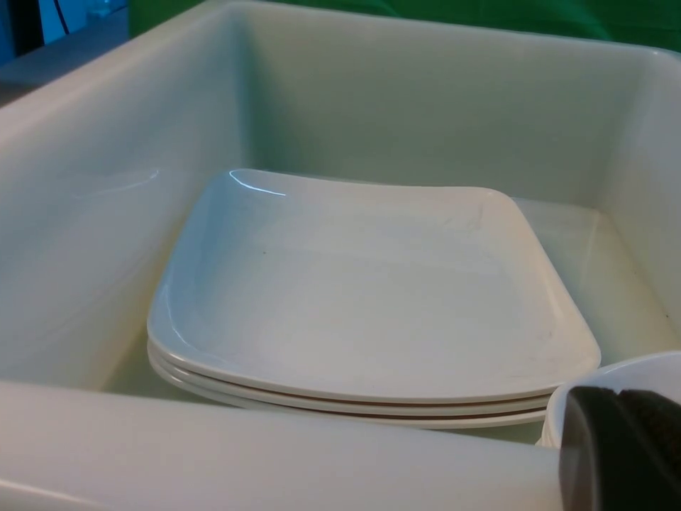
> From where this photo was taken, how far away is pixel x=660, y=481? (Unit: centimetres) No need to be exact. Spell it out.
eight centimetres
> Depth comparison between pixel x=75, y=237 and pixel x=353, y=319: which is farther?
pixel x=353, y=319
> Say whether pixel x=601, y=84 is located less than 130 centimetres from the camera that shot this. Answer yes or no.
yes
> From where the camera sits, does pixel x=311, y=413 lie nearer than pixel x=662, y=199? Answer yes or no.
yes
> does the camera sit more than 40 centimetres from pixel x=28, y=356
Answer yes or no.
no
